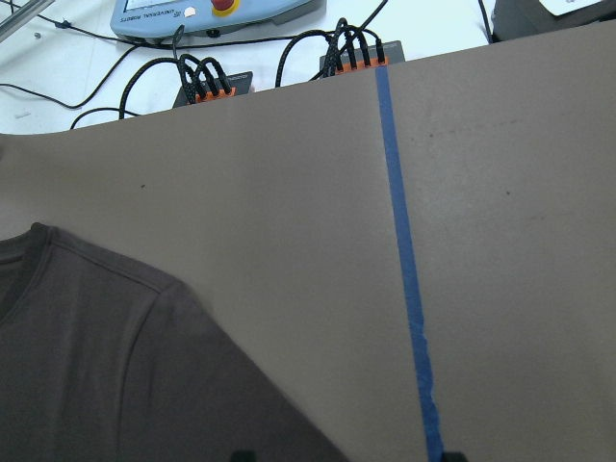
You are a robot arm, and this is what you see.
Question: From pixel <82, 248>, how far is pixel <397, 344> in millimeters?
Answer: About 271 mm

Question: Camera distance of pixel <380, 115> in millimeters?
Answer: About 365 mm

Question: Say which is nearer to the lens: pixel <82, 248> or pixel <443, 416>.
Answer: Pixel <443, 416>

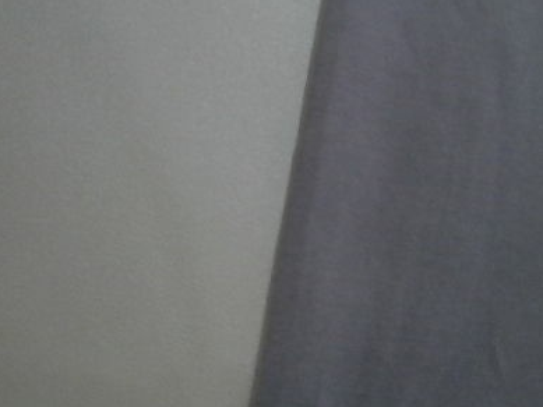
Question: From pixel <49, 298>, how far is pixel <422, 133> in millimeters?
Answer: About 112 mm

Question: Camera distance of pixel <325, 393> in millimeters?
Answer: About 172 mm

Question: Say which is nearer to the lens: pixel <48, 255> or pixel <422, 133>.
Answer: Pixel <48, 255>

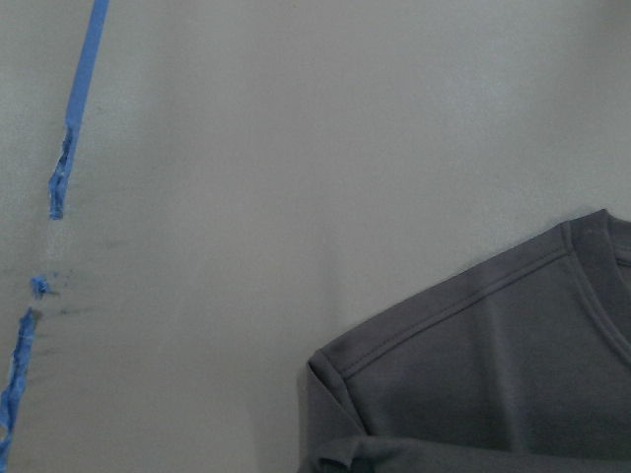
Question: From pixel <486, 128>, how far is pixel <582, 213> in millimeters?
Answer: About 66 mm

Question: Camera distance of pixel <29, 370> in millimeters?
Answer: About 214 mm

